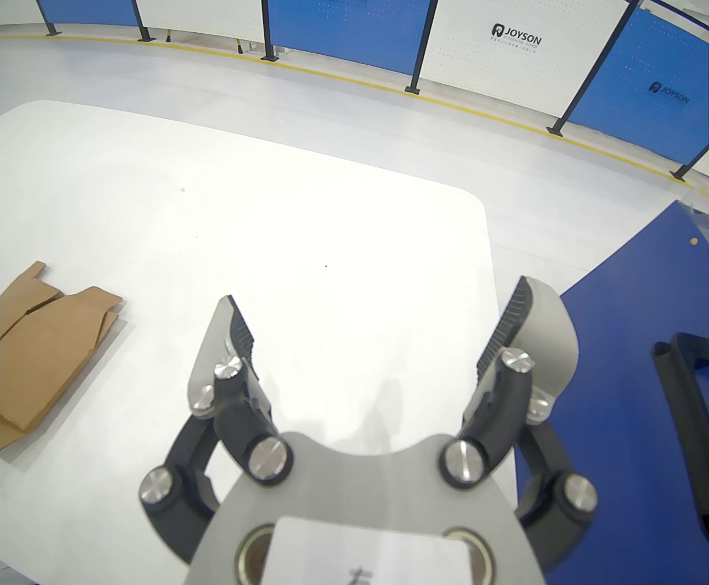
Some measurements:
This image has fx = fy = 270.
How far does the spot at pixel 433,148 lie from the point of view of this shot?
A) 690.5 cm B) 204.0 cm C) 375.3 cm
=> B)
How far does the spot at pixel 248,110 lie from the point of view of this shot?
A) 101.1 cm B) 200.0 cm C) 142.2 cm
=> B)
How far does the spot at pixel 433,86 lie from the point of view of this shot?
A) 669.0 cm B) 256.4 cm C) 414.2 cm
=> B)
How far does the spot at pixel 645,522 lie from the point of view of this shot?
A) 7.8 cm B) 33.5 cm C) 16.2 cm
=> C)
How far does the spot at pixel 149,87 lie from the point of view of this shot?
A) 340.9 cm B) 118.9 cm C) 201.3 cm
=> C)
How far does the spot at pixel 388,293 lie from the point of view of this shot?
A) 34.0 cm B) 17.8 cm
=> A)
